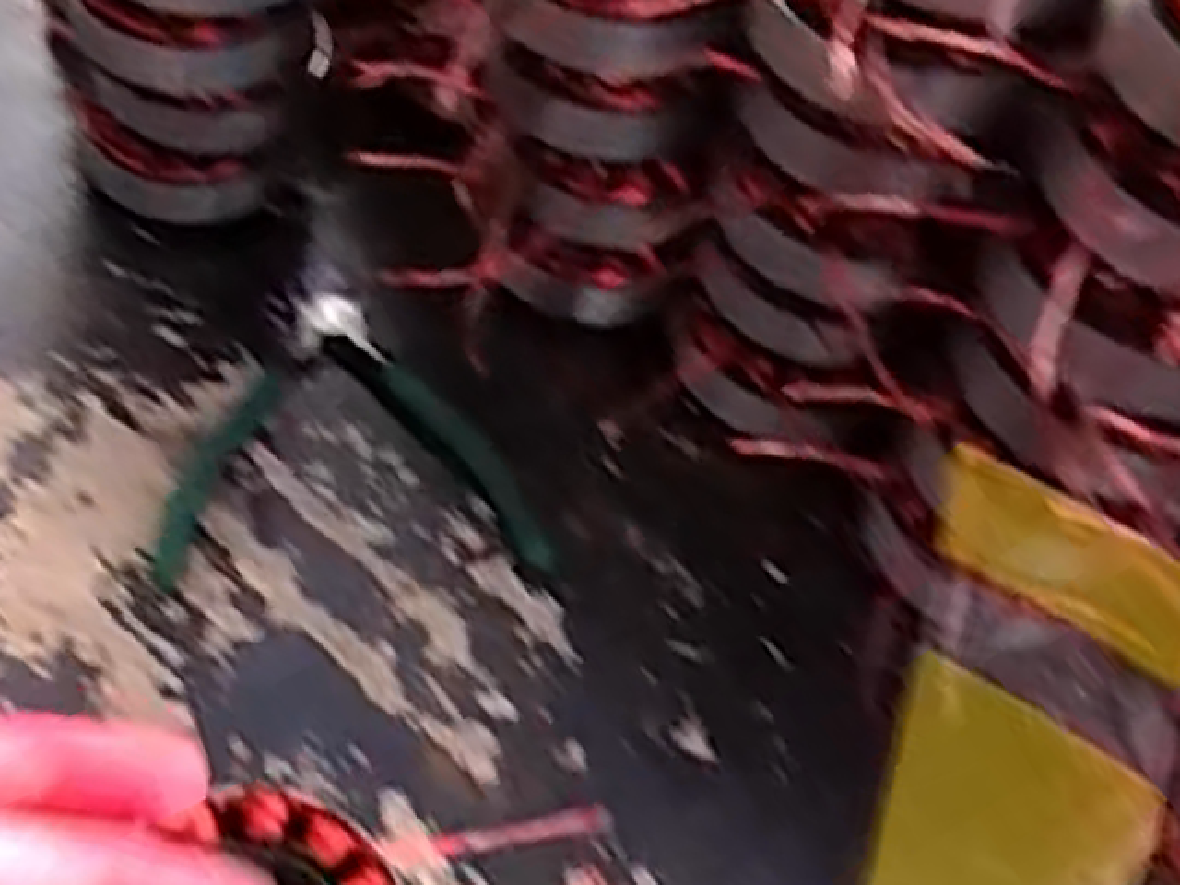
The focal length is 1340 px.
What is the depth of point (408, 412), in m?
0.479
